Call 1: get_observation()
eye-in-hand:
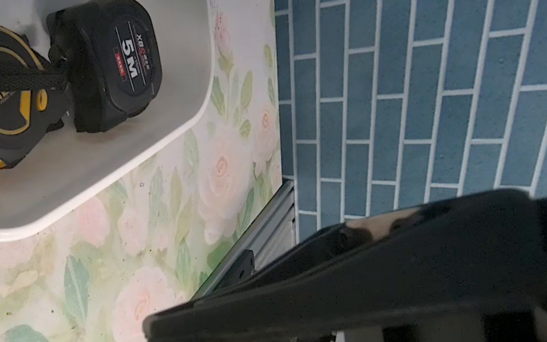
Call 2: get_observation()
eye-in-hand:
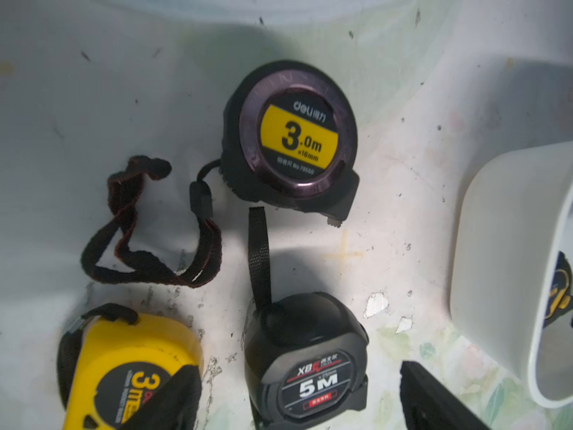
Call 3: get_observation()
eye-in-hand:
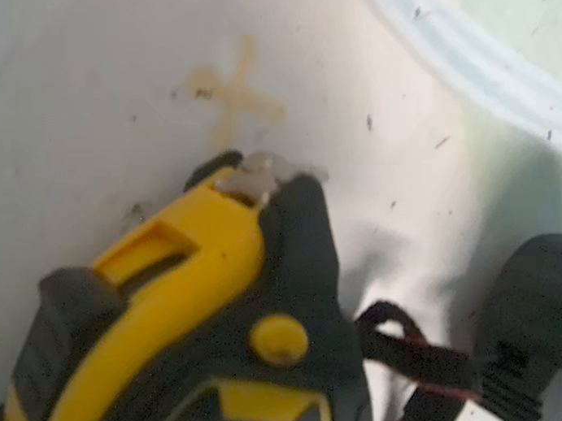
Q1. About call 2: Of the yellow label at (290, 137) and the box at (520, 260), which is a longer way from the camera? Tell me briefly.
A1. The box is the more distant one.

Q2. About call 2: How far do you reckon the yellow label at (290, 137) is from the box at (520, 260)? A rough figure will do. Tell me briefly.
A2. About 141 mm, straight-line.

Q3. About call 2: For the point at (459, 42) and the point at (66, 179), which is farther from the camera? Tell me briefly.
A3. The point at (459, 42) is more distant.

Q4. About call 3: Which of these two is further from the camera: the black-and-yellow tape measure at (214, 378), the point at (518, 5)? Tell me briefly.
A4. the point at (518, 5)

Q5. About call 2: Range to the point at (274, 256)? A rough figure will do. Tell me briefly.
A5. I'd say 143 mm.

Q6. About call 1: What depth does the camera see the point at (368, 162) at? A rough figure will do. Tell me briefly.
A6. It's roughly 700 mm from the lens.

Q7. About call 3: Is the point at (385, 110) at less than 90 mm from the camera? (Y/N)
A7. N.

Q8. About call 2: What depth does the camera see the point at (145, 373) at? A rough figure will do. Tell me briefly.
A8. Depth: 108 mm.

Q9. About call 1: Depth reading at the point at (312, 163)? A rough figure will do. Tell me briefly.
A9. Roughly 728 mm.

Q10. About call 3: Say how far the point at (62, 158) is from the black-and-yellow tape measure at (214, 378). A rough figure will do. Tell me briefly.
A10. roughly 45 mm

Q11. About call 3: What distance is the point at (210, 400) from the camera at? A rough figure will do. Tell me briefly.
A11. The point at (210, 400) sits about 78 mm away.

